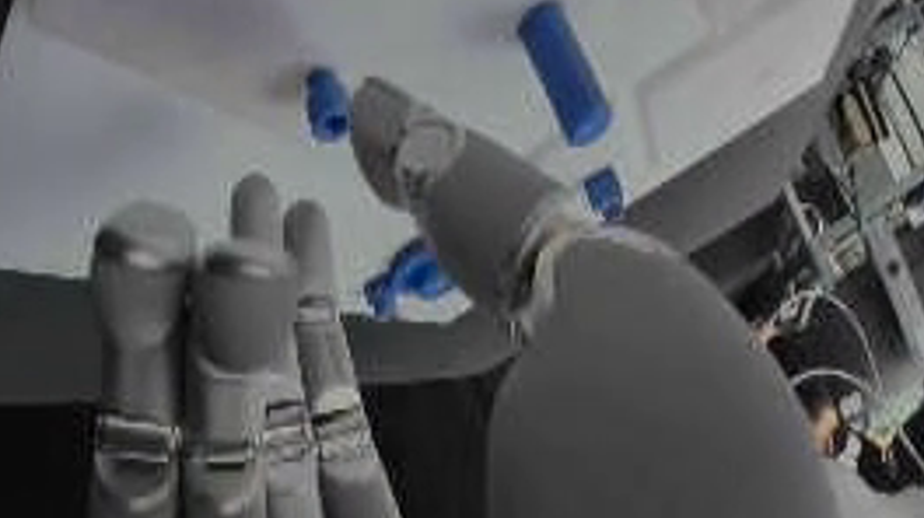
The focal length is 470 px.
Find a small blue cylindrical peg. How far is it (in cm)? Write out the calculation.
Location: (561, 68)
Edges: (534, 4), (594, 138)
Span in the image = sqrt((594 - 534)^2 + (138 - 4)^2) = 147 px
Actual span ≈ 4.2 cm
Distance from the camera = focal length * actual span / span in the image = 470 * 4.2 / 147 = 13.4 cm
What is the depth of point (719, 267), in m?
1.276
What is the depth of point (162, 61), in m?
0.105
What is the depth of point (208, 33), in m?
0.105
